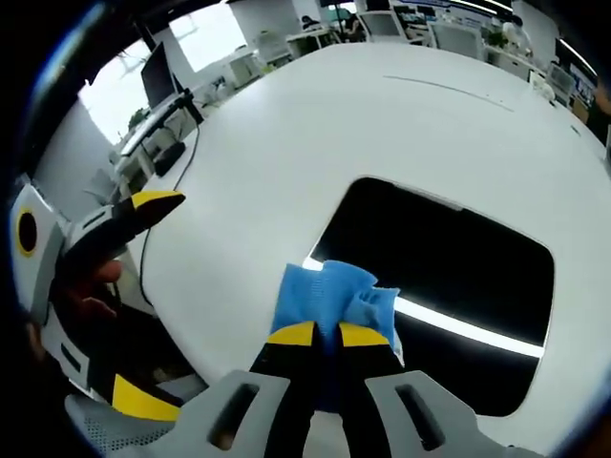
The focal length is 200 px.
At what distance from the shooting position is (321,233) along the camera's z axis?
172mm

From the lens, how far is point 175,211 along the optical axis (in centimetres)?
25.8

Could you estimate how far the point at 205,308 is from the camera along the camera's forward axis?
16.4cm

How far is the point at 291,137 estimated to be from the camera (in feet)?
0.853

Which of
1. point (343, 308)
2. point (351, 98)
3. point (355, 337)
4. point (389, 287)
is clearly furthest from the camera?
point (351, 98)

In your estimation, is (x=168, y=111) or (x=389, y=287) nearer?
(x=389, y=287)

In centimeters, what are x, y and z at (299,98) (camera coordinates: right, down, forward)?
(-3.7, -26.9, 33.5)

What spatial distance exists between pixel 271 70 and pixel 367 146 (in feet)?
11.223

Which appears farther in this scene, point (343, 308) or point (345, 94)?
point (345, 94)

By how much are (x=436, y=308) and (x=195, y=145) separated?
0.500 meters

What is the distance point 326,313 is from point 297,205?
11.6 cm

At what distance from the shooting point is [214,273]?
18.1cm

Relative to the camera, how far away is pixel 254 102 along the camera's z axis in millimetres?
398

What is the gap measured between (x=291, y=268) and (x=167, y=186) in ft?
1.160

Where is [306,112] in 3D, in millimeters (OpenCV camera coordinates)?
(-19, -204, 293)

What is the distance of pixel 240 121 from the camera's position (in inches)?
13.83

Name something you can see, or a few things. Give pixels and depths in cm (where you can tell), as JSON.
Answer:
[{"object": "mirror", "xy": [449, 277]}, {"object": "blue cloth", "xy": [329, 301], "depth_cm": 11.0}, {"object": "white counter", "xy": [334, 124], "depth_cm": 25.3}]

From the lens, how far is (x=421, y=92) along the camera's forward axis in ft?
0.870
